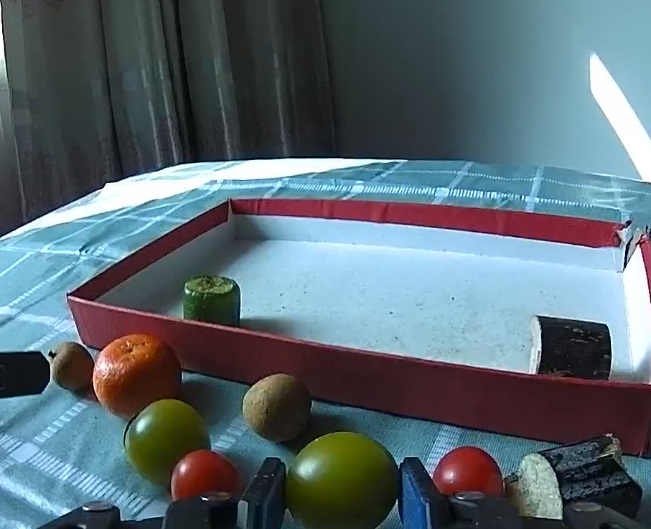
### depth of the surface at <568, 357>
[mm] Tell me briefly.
The estimated depth of the surface at <568, 357> from the camera is 201 millimeters.

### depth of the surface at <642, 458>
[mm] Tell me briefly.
The estimated depth of the surface at <642, 458> from the camera is 174 millimeters.

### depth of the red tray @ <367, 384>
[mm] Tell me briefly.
The estimated depth of the red tray @ <367, 384> from the camera is 213 millimeters.

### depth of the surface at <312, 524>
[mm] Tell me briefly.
The estimated depth of the surface at <312, 524> from the camera is 121 millimeters.

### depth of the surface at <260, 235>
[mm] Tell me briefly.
The estimated depth of the surface at <260, 235> from the camera is 428 millimeters.

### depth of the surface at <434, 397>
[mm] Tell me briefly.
The estimated depth of the surface at <434, 397> from the camera is 202 millimeters.

